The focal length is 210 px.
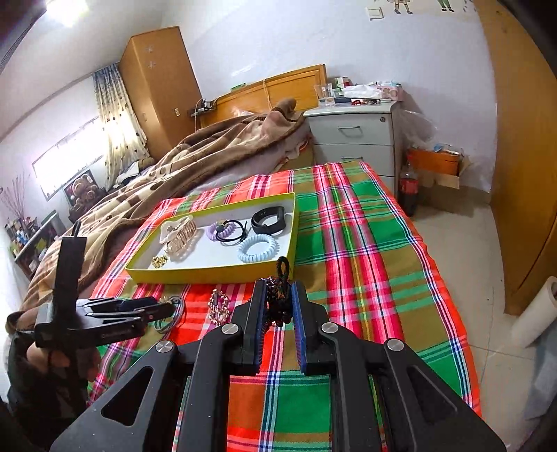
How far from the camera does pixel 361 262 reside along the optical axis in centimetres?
23.0

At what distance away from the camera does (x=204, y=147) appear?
3.894 ft

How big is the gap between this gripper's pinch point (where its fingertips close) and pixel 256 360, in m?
0.069

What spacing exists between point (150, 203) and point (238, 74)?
1.546 metres

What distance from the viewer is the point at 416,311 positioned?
0.527 ft

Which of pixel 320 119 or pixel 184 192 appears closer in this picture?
pixel 184 192

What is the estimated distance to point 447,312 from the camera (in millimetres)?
144

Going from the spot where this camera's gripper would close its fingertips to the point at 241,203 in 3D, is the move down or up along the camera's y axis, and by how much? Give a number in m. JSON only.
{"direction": "up", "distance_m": 0.089}

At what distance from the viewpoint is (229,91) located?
162.6 cm

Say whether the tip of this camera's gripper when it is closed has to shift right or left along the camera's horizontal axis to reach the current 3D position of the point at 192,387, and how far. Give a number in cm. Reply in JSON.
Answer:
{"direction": "left", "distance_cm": 2.4}

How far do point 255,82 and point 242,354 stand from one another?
1742mm

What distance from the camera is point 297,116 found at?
96.1 cm

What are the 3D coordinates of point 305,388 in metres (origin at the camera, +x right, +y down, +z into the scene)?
(0.023, 0.125, 0.140)

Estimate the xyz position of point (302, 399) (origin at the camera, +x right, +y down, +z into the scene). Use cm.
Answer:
(2.0, 13.2, 13.2)

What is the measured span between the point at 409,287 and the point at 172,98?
7.819 ft

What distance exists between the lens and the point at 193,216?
15.28 inches

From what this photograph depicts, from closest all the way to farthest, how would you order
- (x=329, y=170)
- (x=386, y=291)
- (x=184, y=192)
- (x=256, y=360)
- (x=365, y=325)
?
1. (x=256, y=360)
2. (x=365, y=325)
3. (x=386, y=291)
4. (x=329, y=170)
5. (x=184, y=192)

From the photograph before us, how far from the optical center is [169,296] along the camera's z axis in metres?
0.266

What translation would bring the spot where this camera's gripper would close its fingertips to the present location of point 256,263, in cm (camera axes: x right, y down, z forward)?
(-2.2, -0.5, 9.6)

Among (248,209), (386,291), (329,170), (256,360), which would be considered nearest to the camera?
(256,360)

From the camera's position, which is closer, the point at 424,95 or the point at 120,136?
the point at 424,95

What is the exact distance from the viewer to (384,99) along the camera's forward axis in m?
0.755

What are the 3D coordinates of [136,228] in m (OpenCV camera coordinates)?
(-0.446, -0.015, 0.580)

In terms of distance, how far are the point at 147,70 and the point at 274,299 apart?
241.7 cm

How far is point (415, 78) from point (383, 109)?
52.0 cm

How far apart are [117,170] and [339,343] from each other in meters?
2.869
